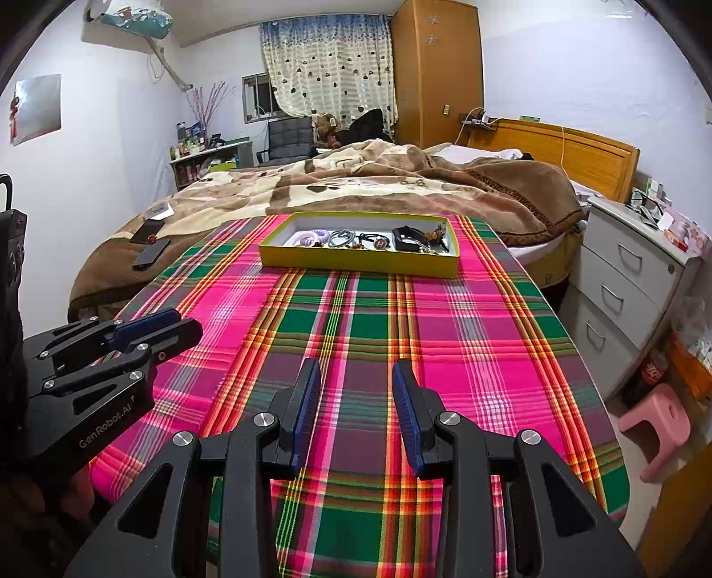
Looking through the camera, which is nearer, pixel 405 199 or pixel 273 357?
pixel 273 357

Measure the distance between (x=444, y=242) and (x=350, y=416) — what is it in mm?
338

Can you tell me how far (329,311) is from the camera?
0.982 feet

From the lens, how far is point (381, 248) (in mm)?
410

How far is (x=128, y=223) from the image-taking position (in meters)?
0.74

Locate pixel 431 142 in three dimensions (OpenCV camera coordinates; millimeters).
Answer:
(605, -1221, 1830)

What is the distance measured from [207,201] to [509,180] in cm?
118.0

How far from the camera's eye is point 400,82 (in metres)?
1.92

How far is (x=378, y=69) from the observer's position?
6.570 ft

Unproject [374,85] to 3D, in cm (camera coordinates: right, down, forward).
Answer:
(20.5, -213.4, 212.5)

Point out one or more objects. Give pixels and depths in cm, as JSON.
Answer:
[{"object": "plaid cloth", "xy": [445, 320], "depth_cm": 27.9}]

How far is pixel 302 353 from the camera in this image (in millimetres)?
249

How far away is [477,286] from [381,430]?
0.742 ft

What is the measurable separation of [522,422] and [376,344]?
15.1 centimetres

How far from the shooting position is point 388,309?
29.7cm

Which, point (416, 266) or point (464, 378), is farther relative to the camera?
point (416, 266)

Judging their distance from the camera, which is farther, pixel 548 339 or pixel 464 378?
pixel 548 339

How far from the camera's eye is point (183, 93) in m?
1.83
